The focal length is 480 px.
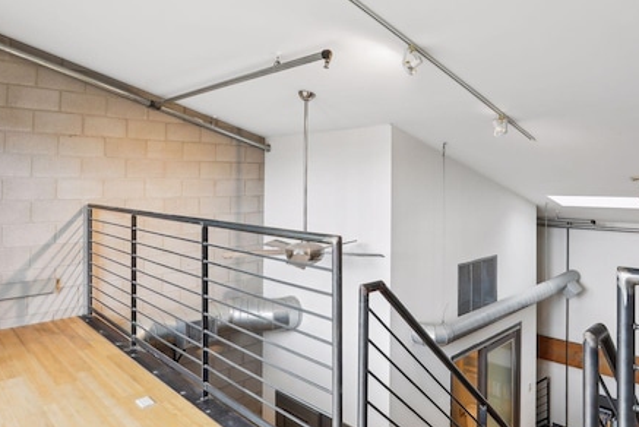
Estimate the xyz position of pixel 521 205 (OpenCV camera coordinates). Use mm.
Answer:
(2871, -118, 6624)

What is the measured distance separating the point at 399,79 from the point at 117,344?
115 inches

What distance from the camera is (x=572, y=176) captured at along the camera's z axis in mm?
4986

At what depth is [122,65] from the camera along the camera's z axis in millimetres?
4240

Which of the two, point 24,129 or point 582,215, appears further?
point 582,215

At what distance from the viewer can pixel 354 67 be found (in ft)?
11.0

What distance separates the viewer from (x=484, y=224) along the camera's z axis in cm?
585

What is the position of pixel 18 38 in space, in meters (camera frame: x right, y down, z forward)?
(-2.52, -1.48, 4.16)

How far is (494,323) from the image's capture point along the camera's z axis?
19.9ft

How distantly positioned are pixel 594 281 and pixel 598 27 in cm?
618

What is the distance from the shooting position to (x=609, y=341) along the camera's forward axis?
1.25 meters

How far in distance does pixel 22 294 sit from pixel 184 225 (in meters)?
1.56

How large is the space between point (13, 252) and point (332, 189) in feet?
9.45

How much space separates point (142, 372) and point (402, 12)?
2.78m

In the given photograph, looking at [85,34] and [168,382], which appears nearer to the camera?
[168,382]

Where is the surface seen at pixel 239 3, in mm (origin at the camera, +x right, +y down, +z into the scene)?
(-463, -1224, 2778)

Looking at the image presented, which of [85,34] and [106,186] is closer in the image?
[85,34]

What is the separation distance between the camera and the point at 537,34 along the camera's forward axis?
8.10 ft

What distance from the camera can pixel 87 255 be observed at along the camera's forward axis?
441 cm

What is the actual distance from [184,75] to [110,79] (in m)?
0.97

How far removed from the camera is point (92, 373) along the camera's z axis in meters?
3.34

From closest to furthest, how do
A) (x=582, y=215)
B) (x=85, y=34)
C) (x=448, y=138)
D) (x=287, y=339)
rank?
(x=85, y=34) → (x=448, y=138) → (x=287, y=339) → (x=582, y=215)

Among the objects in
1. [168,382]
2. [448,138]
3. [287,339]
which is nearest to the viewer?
[168,382]
